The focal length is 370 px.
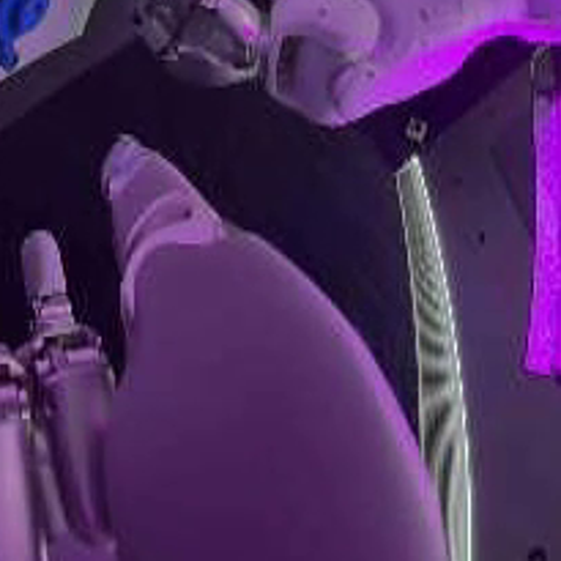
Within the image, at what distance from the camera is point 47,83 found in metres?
0.358

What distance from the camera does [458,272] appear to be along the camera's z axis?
1.980 m

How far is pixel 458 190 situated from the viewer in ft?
7.677

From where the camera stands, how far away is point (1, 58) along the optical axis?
0.674 feet
